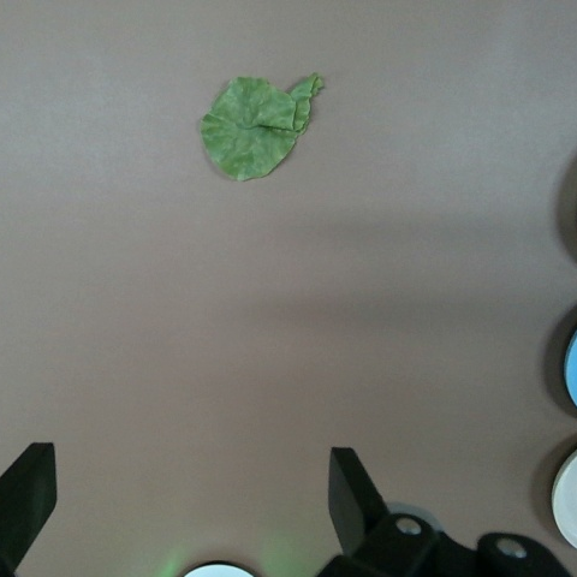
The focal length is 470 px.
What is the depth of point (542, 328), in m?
0.60
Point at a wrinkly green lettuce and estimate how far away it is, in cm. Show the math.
Pixel: (254, 124)
Edges: (223, 90), (296, 142)
Size in pixels = sqrt((296 - 223)^2 + (142 - 90)^2) = 90 px
True size ≈ 10.3 cm
Depth = focal length * true size / size in pixels = 470 * 10.3 / 90 = 53.8 cm
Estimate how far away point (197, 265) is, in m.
0.59
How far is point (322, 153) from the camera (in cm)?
55.3
